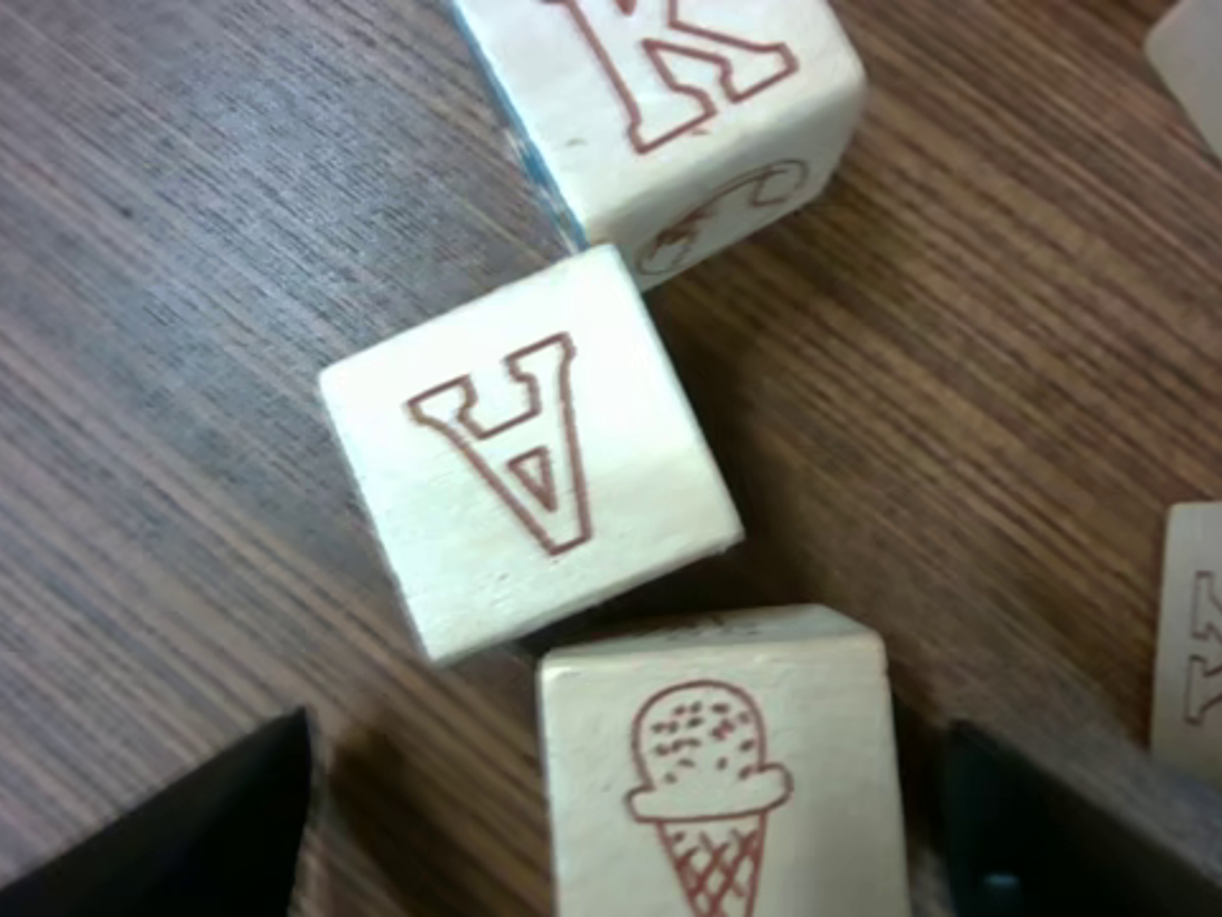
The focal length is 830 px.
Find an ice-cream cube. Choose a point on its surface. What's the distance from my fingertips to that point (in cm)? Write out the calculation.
Where the fingertips would meet: pixel (622, 759), depth ~ 9.5 cm
Ice-cream cube: pixel (724, 762), depth ~ 7.1 cm
Ahead = object depth - fingertip depth = 7.1 - 9.5 = -2.4 cm
Right of the fingertips ~ 0.9 cm
Down from the fingertips ~ -0.8 cm
Distance = sqrt(ahead**2 + right**2 + down**2) = sqrt((-2.4)**2 + 0.9**2 + (-0.8)**2) = 2.7 cm
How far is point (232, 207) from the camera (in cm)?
10.9
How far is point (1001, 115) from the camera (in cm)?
10.6
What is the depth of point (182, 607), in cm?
10.5
